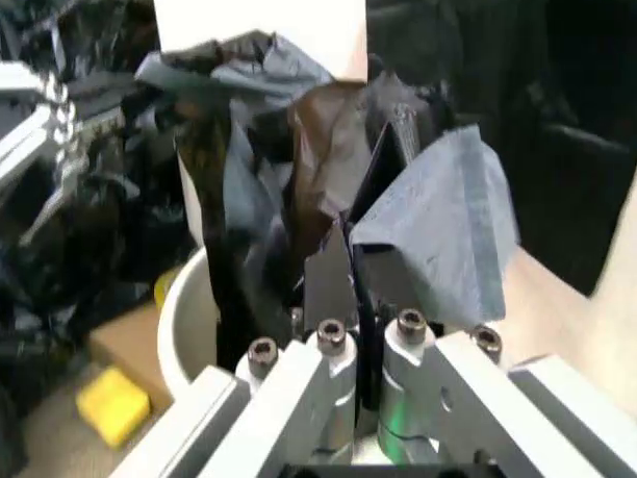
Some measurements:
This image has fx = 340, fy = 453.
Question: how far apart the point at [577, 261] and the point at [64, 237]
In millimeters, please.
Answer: about 758 mm

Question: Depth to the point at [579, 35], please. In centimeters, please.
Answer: about 30.5 cm

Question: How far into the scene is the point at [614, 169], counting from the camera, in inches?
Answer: about 11.9 in

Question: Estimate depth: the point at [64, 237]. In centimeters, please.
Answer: about 59.2 cm

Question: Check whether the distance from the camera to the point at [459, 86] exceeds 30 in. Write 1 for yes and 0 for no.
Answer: 0

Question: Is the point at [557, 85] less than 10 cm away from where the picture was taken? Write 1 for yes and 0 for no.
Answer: 0

